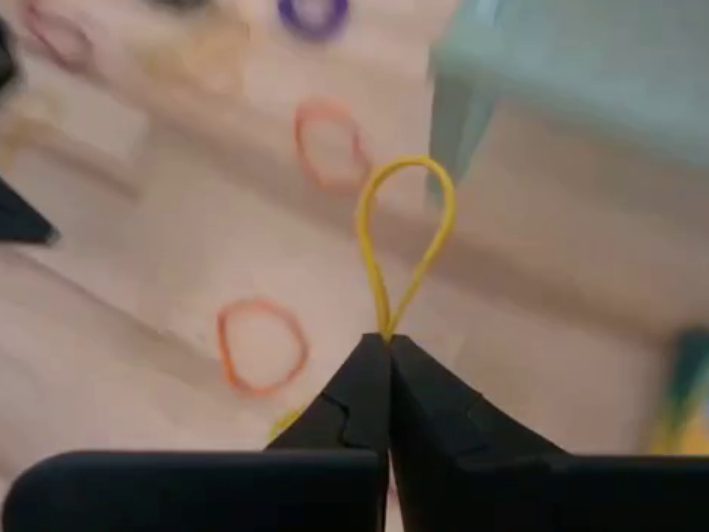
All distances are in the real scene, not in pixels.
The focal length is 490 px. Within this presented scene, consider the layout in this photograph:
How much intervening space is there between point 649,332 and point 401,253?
149 millimetres

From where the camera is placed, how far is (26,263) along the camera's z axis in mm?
348

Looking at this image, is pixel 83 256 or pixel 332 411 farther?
pixel 83 256

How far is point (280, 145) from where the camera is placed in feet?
1.097

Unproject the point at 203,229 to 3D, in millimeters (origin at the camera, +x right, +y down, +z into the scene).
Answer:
(-104, -25, 332)

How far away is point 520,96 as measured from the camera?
6.33 inches

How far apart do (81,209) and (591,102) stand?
1.102ft

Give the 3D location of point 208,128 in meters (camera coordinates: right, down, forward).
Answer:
(-0.105, -0.098, 0.345)

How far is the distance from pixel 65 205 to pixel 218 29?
172 millimetres

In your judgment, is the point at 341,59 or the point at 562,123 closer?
the point at 562,123

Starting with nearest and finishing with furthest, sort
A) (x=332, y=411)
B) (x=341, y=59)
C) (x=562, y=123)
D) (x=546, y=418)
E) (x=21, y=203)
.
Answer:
(x=332, y=411)
(x=21, y=203)
(x=546, y=418)
(x=562, y=123)
(x=341, y=59)

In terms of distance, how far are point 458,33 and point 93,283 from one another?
29.3cm

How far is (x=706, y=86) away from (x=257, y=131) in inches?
10.28

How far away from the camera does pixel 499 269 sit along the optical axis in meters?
0.297

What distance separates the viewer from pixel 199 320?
12.61 inches

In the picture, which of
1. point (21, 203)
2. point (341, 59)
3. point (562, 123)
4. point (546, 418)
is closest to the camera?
point (21, 203)

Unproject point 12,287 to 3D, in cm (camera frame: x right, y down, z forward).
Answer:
(-24.9, 1.6, 34.6)

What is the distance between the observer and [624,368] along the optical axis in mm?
277

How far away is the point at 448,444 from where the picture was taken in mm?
61

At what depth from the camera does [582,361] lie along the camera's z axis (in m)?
0.281

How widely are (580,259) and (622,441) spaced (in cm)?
10.5

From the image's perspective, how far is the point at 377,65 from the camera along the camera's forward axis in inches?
13.15
